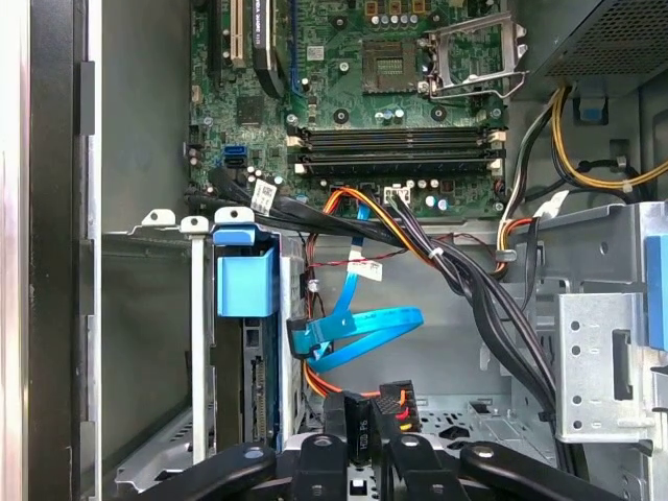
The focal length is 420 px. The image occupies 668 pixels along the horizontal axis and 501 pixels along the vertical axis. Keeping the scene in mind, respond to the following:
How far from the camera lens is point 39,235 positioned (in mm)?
167

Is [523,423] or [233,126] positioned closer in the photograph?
[523,423]

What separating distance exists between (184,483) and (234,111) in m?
0.29

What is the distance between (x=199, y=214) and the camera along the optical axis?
0.32 metres

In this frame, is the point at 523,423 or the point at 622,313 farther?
the point at 523,423

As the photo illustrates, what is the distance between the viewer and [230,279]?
0.591ft

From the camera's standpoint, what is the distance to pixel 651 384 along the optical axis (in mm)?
165

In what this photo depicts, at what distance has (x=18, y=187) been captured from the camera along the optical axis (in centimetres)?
16.7

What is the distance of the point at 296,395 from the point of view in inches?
8.36

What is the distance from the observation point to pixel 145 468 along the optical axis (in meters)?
0.20

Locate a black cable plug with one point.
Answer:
[396,408]

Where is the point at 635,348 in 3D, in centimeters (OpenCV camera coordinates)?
(12.3, 3.8, 16.5)

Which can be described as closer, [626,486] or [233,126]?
[626,486]

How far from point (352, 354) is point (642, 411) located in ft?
0.43

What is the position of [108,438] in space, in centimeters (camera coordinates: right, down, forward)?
(-10.8, 8.9, 19.8)

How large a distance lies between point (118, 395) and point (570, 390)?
21.5 cm

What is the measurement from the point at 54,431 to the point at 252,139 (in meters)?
0.23

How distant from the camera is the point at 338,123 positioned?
321 millimetres
